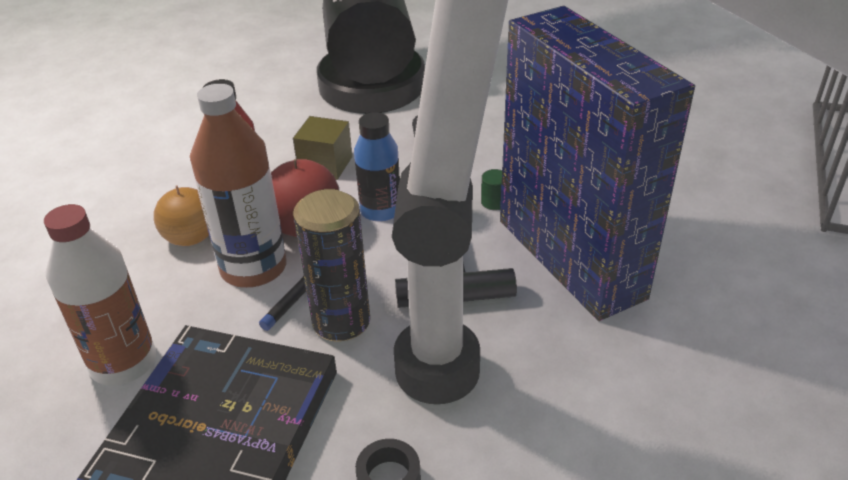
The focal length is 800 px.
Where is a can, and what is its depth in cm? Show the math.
Position in the image: (333, 263)
Edges: (302, 268), (364, 262)
Size in the image = √((364 − 302)² + (268 − 262)²) = 62 px
Actual size ≈ 5.2 cm
Distance = focal length × actual size ÷ size in the image = 800 × 5.2 ÷ 62 = 67.1 cm
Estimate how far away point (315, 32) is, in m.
1.184
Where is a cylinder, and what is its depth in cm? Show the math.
Position in the image: (491, 189)
Edges: (491, 169), (491, 209)
Size in the image = 209 − 169 = 40 px
Actual size ≈ 4.2 cm
Distance = focal length × actual size ÷ size in the image = 800 × 4.2 ÷ 40 = 84.0 cm
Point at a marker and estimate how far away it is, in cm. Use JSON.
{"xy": [283, 305], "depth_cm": 72.8}
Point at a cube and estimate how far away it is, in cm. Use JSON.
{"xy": [324, 143], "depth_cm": 86.7}
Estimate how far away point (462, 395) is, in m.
0.648
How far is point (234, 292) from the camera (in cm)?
75.9
